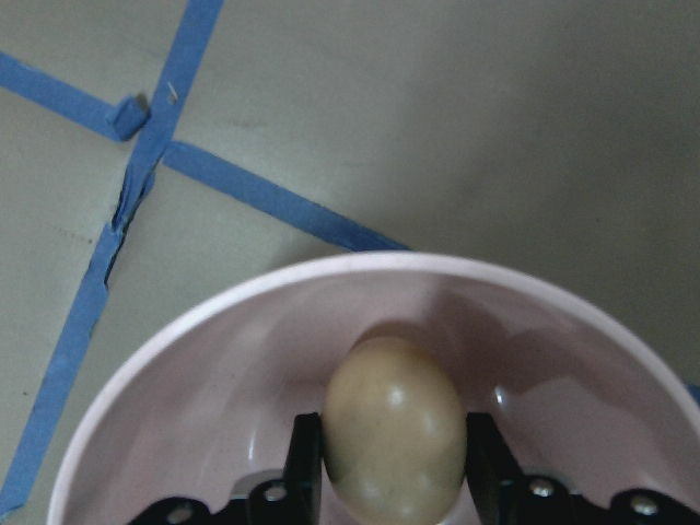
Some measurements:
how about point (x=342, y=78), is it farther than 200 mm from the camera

No

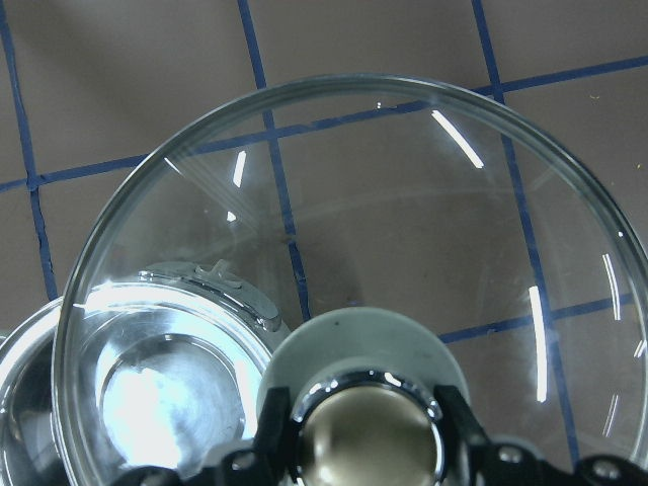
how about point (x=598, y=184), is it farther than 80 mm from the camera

Yes

